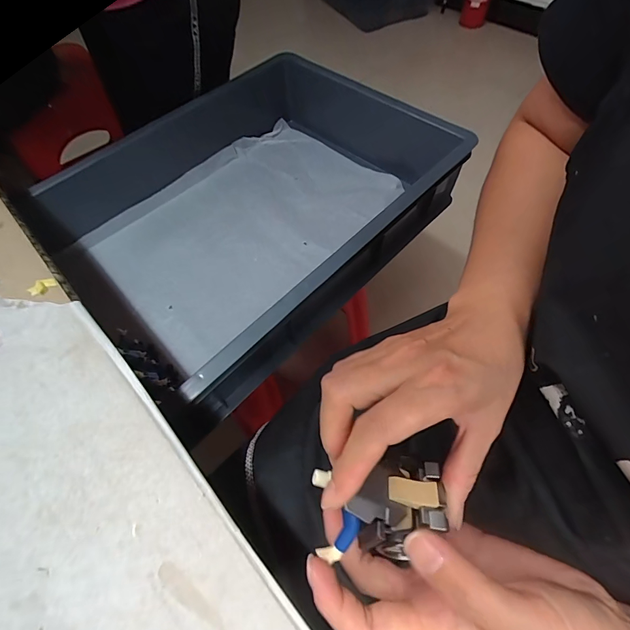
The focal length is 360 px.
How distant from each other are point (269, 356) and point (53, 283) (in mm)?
262

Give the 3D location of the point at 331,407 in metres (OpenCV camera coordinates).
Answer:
(0.007, 0.043, 0.168)

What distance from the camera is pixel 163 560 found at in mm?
181

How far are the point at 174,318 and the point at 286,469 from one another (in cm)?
31.1

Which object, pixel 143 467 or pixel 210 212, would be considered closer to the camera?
pixel 143 467

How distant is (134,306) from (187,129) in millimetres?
322

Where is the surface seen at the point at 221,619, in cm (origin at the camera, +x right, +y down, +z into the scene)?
(-4.3, 14.1, 16.8)

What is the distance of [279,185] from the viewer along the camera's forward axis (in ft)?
2.14

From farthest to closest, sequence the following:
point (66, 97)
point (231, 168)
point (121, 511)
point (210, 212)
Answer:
point (66, 97), point (231, 168), point (210, 212), point (121, 511)

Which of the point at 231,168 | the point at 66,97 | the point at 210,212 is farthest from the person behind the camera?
the point at 66,97

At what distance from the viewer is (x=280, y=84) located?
0.69 metres

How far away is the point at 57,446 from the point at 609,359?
11.23 inches

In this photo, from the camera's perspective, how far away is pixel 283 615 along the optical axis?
169 mm

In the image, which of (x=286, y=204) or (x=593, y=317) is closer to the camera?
(x=593, y=317)

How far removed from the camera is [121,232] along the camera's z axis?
1.991ft

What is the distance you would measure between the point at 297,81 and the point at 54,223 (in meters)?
0.50

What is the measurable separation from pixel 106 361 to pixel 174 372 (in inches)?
9.64

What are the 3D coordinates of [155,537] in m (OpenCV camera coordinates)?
(-0.081, 0.113, 0.185)

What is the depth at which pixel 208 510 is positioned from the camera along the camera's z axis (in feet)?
0.63

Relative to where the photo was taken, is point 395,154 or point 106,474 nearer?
point 106,474

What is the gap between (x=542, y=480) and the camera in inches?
8.16

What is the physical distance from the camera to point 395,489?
0.592ft

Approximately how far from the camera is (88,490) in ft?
0.65
